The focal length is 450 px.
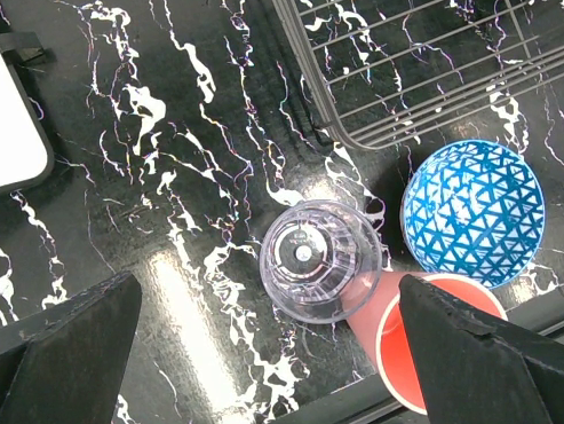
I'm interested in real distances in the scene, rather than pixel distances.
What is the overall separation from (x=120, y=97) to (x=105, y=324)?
0.296 metres

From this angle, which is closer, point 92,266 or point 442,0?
point 92,266

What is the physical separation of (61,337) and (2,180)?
0.903 ft

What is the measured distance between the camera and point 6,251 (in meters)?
0.358

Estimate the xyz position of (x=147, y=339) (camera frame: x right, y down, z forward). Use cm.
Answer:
(-11.4, 10.8, 37.1)

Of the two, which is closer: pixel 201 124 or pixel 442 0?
pixel 201 124

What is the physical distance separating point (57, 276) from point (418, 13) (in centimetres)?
38.6

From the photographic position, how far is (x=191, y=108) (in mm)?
377

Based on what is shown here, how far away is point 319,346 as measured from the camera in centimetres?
38.9

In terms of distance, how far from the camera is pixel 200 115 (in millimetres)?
378

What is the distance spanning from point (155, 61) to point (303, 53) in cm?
12.5

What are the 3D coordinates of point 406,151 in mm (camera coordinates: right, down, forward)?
(111, -53, 400)

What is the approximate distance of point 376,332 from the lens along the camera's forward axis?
263mm

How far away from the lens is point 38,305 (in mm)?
360

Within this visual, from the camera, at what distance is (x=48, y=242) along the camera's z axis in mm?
362

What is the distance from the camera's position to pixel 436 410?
0.116 m

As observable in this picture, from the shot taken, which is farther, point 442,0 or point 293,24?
point 442,0

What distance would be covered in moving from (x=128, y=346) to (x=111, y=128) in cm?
27.5

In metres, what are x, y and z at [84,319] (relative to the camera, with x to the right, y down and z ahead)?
(-0.046, 0.025, 0.102)

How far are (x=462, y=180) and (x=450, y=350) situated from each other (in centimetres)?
29.7

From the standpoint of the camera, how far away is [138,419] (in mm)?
369
